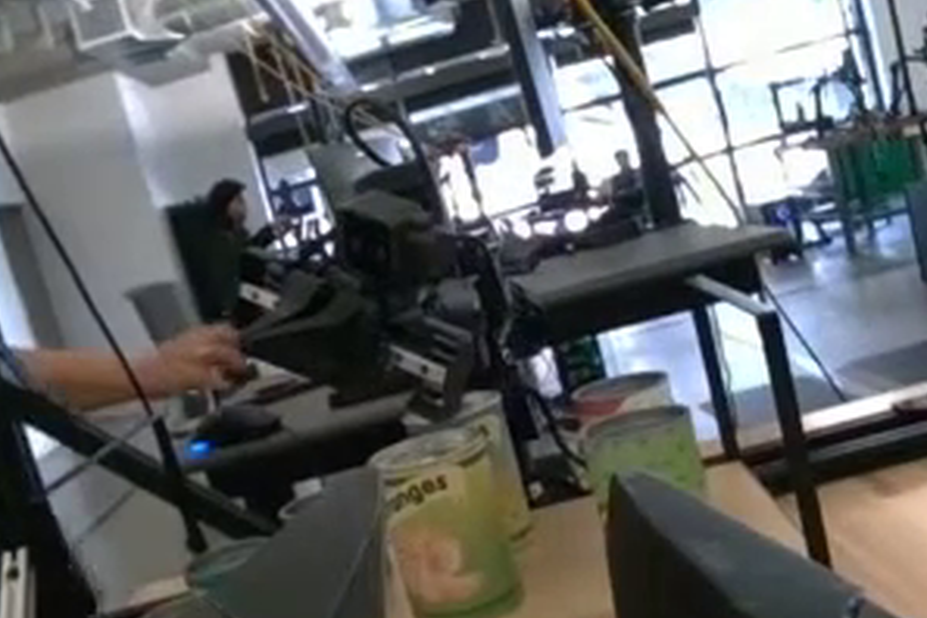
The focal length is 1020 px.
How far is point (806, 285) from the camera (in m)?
5.834
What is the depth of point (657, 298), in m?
1.132
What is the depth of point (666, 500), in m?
0.096
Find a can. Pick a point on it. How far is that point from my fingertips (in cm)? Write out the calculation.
Where the fingertips would meet: pixel (511, 508), depth ≈ 10.9 cm
Can: pixel (641, 441), depth ≈ 54.8 cm
Forward = object depth − fingertip depth = 54.8 − 10.9 = 43.9 cm
Right of the fingertips ≈ 11.3 cm
Down from the fingertips ≈ 3.9 cm
Distance = √(forward² + right² + down²) = √(43.9² + 11.3² + 3.9²) = 45.5 cm
